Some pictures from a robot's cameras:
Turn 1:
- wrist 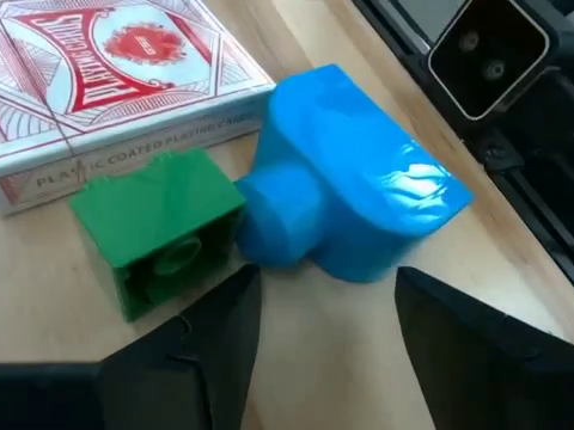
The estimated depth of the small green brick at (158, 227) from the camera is 0.081m.
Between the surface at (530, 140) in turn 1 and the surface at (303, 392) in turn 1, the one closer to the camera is the surface at (303, 392) in turn 1.
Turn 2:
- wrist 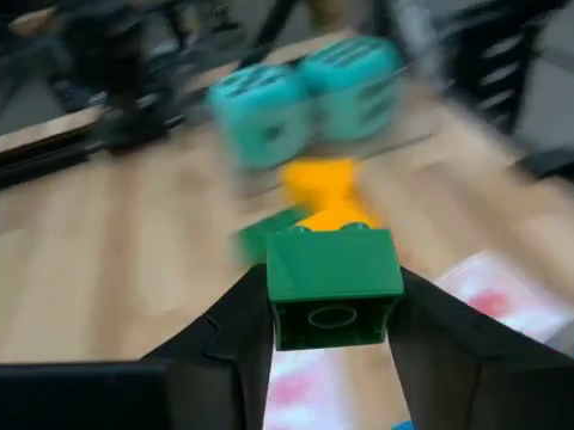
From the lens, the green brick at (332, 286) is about 0.087m away.
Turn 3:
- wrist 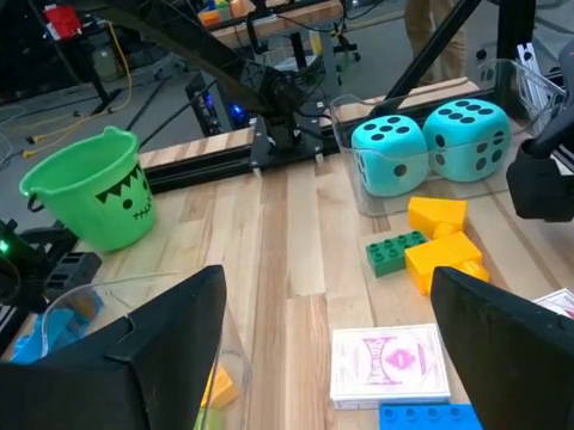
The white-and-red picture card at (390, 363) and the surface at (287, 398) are 0.095m apart.
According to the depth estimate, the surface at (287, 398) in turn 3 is 0.337m from the camera.
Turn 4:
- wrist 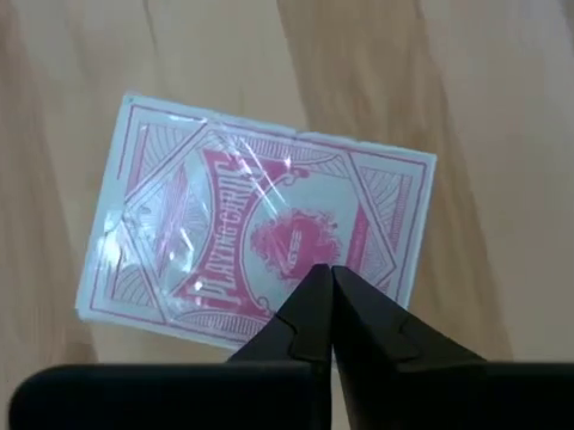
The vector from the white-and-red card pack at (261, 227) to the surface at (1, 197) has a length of 0.083m.
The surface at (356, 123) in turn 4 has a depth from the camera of 0.116m.
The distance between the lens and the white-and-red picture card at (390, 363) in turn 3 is 0.317m.
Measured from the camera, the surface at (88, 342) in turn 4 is 0.122m away.
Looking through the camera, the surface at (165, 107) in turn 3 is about 3.692m away.
